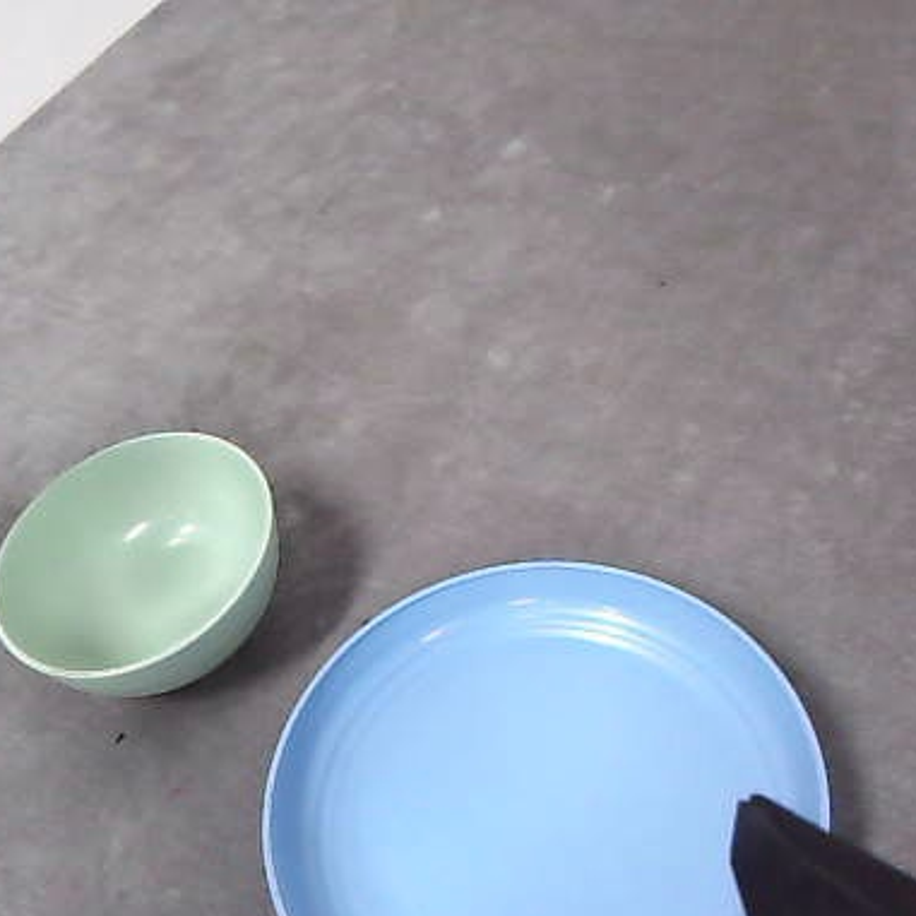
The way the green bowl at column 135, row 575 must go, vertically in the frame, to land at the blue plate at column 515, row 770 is down.
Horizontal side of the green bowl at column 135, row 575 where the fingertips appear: right
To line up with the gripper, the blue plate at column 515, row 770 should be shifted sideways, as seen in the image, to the left.
